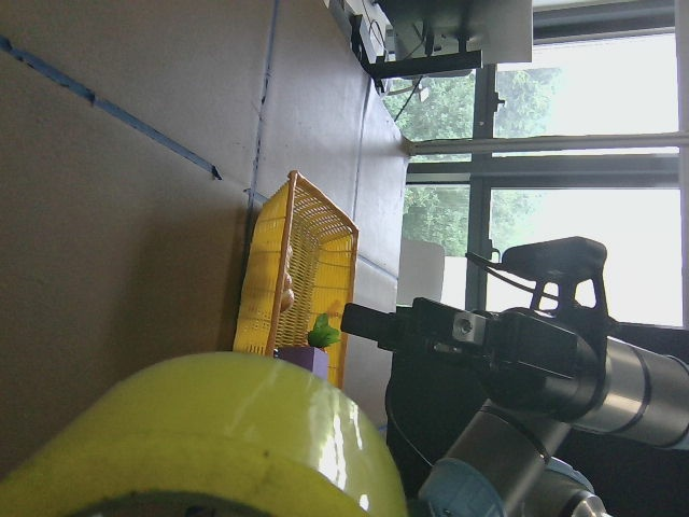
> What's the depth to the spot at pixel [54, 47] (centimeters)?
Roughly 33.8 cm.
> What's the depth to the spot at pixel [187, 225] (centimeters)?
Roughly 43.9 cm.
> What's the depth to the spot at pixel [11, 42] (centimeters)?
Roughly 31.4 cm.
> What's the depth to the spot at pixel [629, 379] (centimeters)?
Roughly 32.7 cm.
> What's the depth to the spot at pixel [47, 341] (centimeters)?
Roughly 32.8 cm.
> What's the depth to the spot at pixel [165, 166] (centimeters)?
Roughly 41.4 cm.
